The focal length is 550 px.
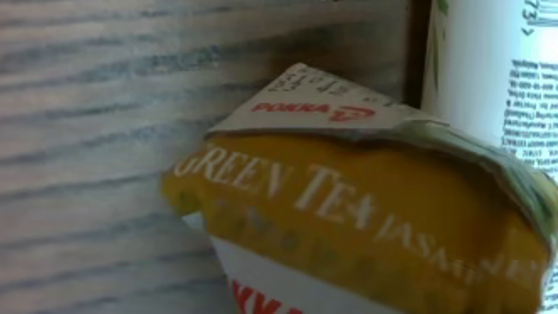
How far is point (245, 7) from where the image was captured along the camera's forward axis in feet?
0.425

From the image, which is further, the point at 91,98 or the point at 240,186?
the point at 91,98

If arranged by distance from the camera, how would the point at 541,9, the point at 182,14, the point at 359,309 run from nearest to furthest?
the point at 359,309 < the point at 541,9 < the point at 182,14

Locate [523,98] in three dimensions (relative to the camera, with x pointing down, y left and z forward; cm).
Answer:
(-1.1, -4.5, 9.4)

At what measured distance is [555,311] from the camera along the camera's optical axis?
110 millimetres

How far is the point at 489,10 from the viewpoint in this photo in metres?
0.093

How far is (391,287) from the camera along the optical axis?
61 mm

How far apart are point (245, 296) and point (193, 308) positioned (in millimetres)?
80

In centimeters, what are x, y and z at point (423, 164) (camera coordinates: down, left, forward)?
(0.1, -1.9, 6.9)

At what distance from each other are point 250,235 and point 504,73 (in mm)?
56

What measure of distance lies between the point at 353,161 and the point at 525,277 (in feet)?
0.085

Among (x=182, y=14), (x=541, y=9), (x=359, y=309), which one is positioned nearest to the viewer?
(x=359, y=309)

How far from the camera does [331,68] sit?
13.4cm

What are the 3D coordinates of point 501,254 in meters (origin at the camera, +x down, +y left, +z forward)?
(0.011, -0.025, 0.060)

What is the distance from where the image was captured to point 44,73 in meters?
0.132

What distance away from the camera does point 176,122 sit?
0.444 ft

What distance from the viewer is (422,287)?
0.196 ft

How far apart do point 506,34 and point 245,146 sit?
5.1 centimetres

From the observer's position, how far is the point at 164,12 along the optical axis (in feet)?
0.424

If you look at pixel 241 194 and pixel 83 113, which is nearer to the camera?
pixel 241 194

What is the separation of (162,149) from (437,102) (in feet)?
0.221

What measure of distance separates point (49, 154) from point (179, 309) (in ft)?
0.162

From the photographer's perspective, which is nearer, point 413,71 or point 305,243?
point 305,243
